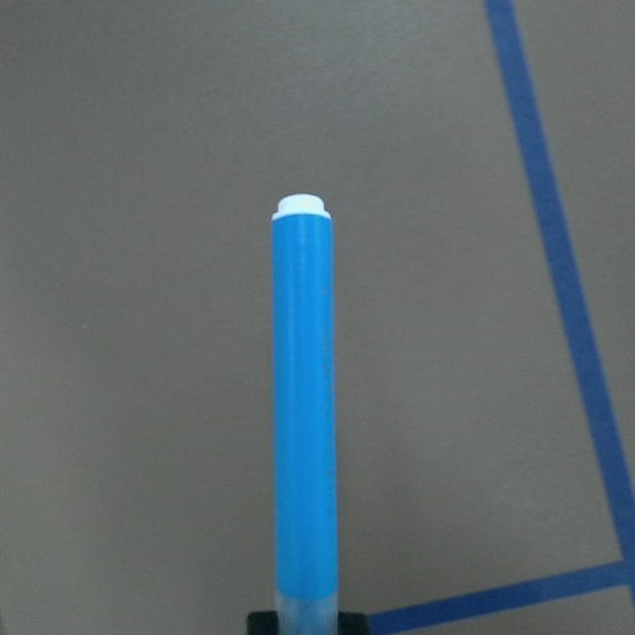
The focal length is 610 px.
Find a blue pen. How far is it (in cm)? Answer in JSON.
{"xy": [306, 423], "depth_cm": 13.5}
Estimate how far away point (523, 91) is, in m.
0.235
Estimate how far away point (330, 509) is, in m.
0.138
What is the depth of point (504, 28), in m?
0.235
